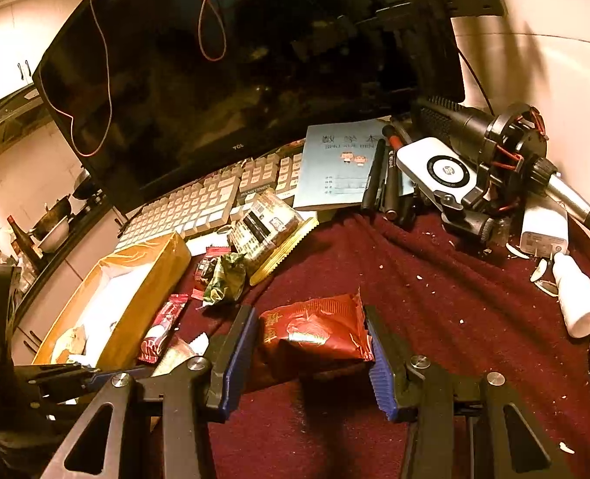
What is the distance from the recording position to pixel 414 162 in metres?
0.21

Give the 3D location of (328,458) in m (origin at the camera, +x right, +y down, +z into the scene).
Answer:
(0.015, 0.109, 0.099)

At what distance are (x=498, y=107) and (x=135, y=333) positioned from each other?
1.476 ft

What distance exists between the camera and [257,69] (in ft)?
0.98

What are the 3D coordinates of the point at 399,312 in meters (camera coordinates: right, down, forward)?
(0.064, 0.045, 0.154)

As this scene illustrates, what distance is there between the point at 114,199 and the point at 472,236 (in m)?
0.63

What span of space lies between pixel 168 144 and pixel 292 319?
41.0cm

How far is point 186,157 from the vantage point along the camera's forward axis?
1.359 ft

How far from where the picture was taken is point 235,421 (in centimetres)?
13.4

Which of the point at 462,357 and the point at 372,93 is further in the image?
the point at 372,93

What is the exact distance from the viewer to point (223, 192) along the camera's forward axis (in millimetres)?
371

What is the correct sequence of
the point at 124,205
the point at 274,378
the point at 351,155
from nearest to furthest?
1. the point at 274,378
2. the point at 351,155
3. the point at 124,205

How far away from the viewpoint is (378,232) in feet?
0.69

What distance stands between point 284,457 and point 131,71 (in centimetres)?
48.1

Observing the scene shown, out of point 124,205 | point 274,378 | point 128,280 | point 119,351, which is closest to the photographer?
point 274,378

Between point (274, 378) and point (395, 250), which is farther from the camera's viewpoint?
point (395, 250)

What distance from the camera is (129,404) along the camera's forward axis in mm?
52

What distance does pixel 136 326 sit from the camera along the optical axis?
0.22 metres

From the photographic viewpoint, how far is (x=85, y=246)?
927 mm

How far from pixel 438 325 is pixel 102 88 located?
0.53m

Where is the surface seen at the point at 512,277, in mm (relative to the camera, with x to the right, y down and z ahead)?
(135, 23, 125)

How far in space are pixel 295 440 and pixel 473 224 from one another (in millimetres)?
162

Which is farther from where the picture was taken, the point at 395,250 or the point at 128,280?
the point at 128,280
